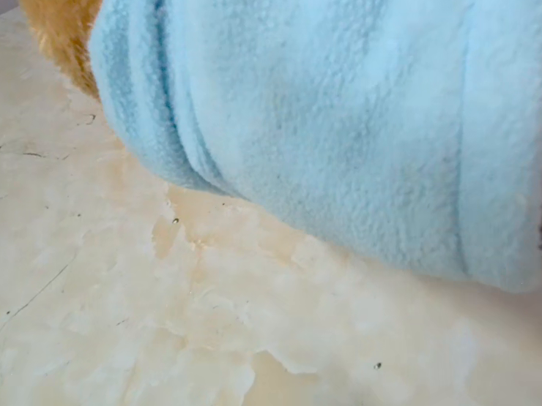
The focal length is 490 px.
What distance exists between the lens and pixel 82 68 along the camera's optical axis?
182mm

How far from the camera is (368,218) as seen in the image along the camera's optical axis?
10.7 centimetres

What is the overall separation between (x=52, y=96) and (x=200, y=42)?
34.3 cm

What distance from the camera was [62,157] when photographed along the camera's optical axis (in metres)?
0.356

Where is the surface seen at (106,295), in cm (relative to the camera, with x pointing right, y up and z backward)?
(-8.3, -4.3, -26.5)

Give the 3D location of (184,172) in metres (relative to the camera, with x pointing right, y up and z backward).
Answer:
(-0.026, 0.009, -0.153)

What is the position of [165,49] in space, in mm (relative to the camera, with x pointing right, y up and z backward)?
(-28, 40, -136)

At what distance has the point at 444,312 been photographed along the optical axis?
0.209 m

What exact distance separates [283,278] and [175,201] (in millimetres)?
89

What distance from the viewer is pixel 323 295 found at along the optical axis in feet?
0.754

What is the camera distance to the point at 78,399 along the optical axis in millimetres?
230

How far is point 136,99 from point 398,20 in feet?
0.273

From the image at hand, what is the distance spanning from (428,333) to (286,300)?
65mm

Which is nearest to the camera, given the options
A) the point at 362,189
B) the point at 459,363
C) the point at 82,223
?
the point at 362,189

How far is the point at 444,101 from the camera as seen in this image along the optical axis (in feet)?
0.285

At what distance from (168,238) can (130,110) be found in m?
0.138

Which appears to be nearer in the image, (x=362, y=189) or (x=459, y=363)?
(x=362, y=189)

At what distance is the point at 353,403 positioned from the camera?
196 millimetres

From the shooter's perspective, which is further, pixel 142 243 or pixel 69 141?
pixel 69 141

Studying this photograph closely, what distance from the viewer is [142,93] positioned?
0.141 metres

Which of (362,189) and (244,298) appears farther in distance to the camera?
(244,298)

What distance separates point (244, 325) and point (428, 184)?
154mm

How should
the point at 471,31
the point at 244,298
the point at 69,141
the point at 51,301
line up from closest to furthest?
the point at 471,31 → the point at 244,298 → the point at 51,301 → the point at 69,141
